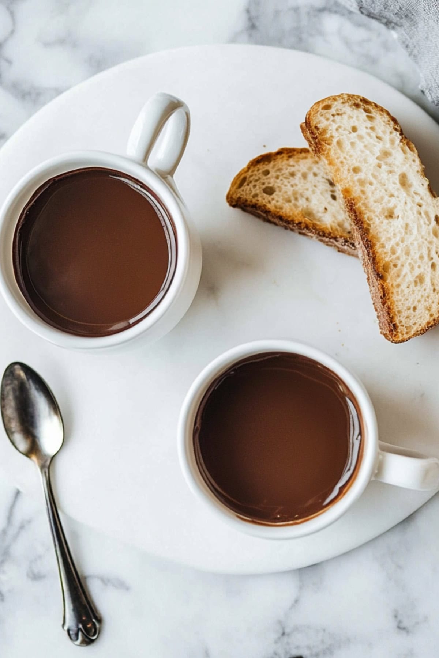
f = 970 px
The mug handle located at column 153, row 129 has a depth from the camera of 15.4 in.
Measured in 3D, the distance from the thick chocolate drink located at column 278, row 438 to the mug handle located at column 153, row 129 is 5.4 in.
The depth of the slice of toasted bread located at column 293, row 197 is 17.3 in.
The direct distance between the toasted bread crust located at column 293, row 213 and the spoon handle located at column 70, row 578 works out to 7.7 in.
